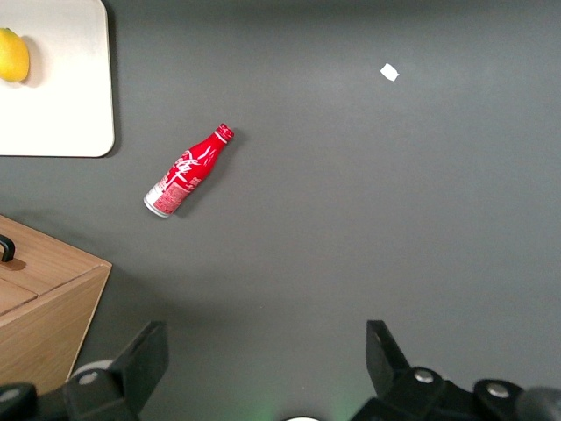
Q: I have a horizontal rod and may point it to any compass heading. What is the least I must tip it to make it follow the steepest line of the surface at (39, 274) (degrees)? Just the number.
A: 84
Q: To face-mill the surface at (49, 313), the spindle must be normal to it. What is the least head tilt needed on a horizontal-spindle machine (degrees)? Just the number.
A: 5
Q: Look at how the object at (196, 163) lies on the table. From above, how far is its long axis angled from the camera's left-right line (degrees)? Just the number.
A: 45
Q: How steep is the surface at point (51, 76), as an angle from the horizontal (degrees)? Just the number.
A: 0
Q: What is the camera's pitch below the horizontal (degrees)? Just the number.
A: 81
